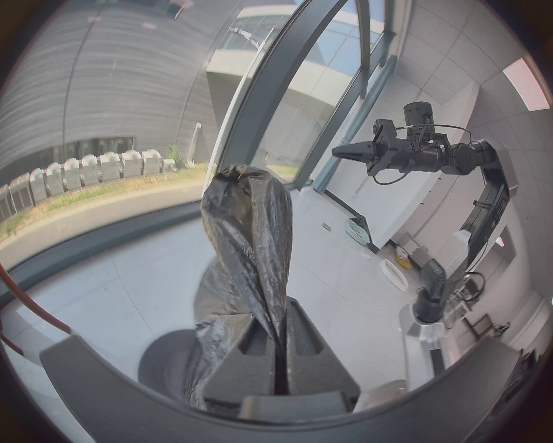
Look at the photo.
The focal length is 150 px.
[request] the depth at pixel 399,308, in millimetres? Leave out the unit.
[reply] 1043
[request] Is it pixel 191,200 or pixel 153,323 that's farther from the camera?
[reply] pixel 191,200
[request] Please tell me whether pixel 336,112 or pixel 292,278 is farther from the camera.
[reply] pixel 336,112
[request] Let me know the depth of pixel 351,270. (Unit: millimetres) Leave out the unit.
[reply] 1186
